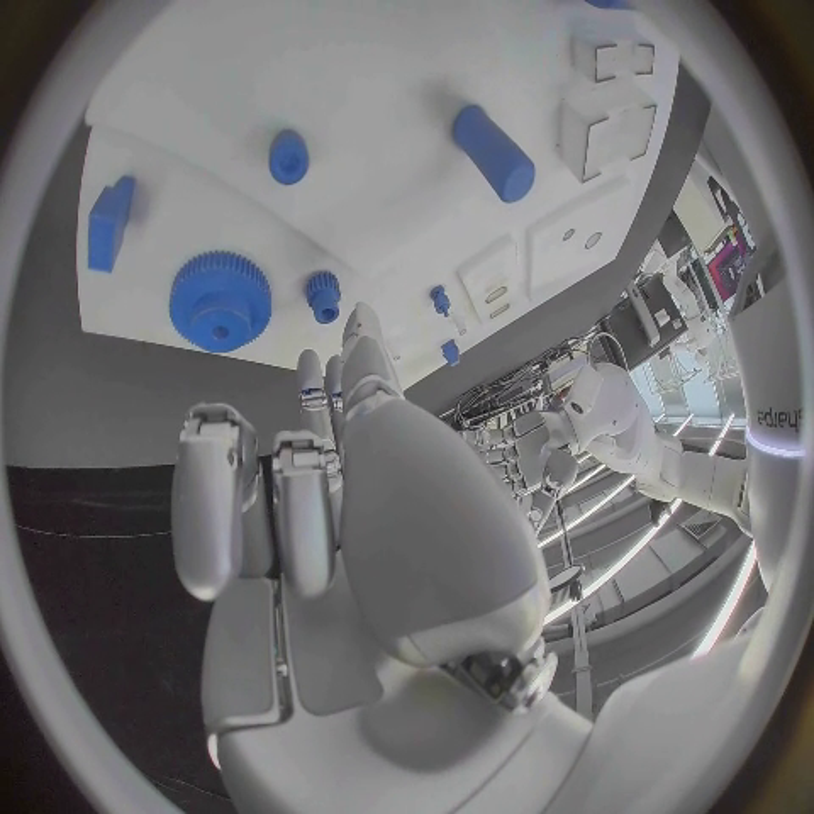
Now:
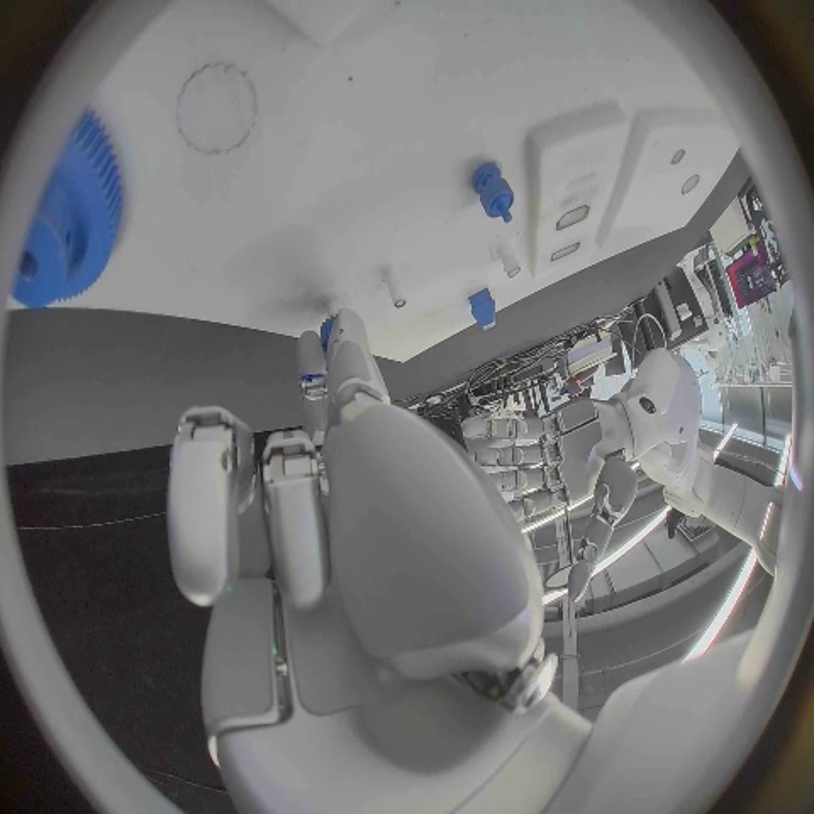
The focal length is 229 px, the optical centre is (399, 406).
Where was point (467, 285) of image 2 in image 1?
[437, 341]
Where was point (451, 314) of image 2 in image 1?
[430, 358]
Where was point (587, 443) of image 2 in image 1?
[538, 443]
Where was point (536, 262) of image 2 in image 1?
[481, 320]
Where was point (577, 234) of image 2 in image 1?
[504, 301]
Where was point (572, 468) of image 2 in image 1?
[527, 462]
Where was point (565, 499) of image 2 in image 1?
[523, 482]
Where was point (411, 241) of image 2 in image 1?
[400, 326]
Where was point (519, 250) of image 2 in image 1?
[467, 316]
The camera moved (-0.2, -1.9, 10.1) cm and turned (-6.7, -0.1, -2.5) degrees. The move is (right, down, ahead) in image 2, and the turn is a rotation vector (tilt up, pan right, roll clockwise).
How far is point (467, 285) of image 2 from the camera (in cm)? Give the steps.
Match in image 1: (437, 341)
Lens distortion: too large to triangulate
Estimated depth ≈ 16.1 cm
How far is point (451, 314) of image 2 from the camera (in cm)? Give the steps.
Match in image 1: (430, 358)
Lens distortion: too large to triangulate
Estimated depth ≈ 20.1 cm
